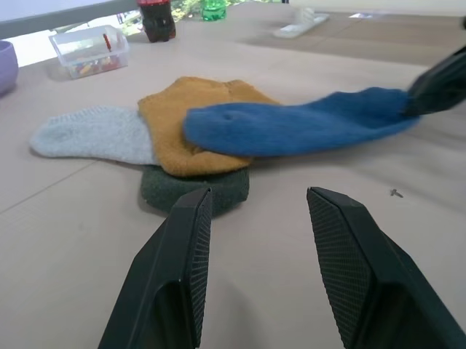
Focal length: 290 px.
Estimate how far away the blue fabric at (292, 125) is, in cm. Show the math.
True size ≈ 16.0 cm
Opposite edges: (186, 137), (401, 113)
Apparent size = sqrt((401 - 186)^2 + (137 - 113)^2) = 216 px
Distance from the camera = focal length * true size / apparent size = 290 * 16.0 / 216 = 21.5 cm
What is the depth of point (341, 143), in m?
0.210
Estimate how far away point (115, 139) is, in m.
0.249
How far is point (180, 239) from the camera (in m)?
0.068
